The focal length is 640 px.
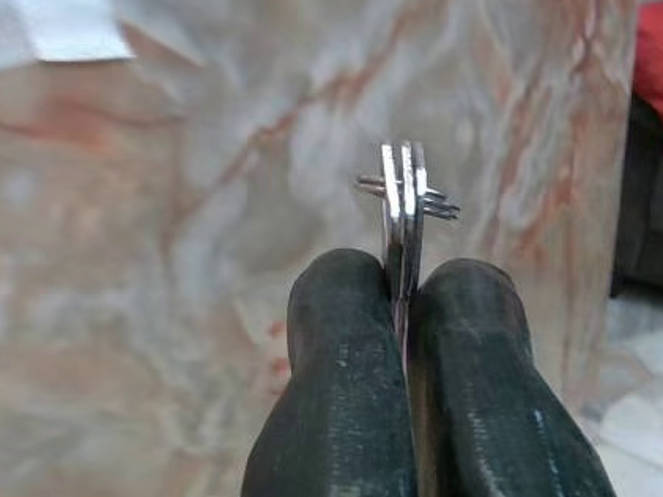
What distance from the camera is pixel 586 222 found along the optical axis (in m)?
0.701

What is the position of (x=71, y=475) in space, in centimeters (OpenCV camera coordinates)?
(-11.0, 9.7, 27.3)

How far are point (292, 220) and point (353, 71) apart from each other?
8.5cm

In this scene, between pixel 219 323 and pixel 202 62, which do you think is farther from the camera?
pixel 219 323

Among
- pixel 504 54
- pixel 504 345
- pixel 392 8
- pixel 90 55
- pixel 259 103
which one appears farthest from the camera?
pixel 504 54

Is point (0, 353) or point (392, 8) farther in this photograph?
point (392, 8)

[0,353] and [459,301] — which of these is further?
[0,353]

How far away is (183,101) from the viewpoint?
268 millimetres

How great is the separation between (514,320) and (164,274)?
0.220m

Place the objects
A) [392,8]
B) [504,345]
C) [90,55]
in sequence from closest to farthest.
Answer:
1. [504,345]
2. [90,55]
3. [392,8]

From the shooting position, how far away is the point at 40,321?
0.803ft

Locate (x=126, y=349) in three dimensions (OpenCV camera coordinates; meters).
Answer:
(-0.088, 0.044, 0.278)

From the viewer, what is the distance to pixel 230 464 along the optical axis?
34.7 centimetres

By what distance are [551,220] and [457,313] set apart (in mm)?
567

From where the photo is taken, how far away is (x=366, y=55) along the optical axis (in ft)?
1.135

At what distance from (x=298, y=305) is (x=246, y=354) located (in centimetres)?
25.3

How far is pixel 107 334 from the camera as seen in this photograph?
10.61 inches

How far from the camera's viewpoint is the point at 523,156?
525mm

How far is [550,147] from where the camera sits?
565 millimetres

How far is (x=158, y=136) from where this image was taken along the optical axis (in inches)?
10.37

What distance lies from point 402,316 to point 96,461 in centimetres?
23.3

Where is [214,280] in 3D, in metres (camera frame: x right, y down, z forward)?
(-0.055, 0.016, 0.306)

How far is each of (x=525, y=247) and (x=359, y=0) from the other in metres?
0.315
